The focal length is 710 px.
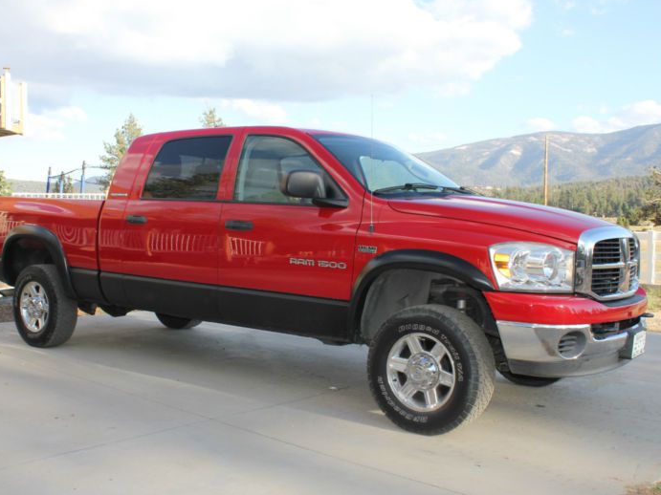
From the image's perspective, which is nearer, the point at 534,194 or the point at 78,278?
the point at 78,278

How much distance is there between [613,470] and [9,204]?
591 centimetres

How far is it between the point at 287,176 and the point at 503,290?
1.64 metres

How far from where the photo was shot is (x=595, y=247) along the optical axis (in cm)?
430

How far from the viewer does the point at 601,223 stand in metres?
4.54

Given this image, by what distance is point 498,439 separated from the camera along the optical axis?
445 centimetres

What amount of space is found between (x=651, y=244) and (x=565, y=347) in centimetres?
981

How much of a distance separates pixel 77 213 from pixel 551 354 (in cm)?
432

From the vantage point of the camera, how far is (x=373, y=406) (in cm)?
504

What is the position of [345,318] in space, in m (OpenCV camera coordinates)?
(0.10, 0.48, 4.79)

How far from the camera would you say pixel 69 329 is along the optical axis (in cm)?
665

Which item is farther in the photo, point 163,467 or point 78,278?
point 78,278

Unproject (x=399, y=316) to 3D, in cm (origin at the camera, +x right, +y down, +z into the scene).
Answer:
(44, 44, 448)

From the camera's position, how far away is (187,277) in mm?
5577

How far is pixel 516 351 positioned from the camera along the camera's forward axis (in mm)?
4164

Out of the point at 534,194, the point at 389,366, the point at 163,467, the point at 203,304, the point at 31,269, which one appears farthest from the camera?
the point at 534,194

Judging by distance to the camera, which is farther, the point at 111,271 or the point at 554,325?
the point at 111,271

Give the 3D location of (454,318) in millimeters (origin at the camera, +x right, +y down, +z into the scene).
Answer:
(756, 433, 4310)

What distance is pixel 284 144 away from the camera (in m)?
5.32

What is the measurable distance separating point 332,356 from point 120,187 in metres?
2.52

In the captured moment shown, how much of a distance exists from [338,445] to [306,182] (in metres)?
1.71

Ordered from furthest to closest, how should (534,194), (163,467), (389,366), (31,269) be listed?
(534,194) → (31,269) → (389,366) → (163,467)

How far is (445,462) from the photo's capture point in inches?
157
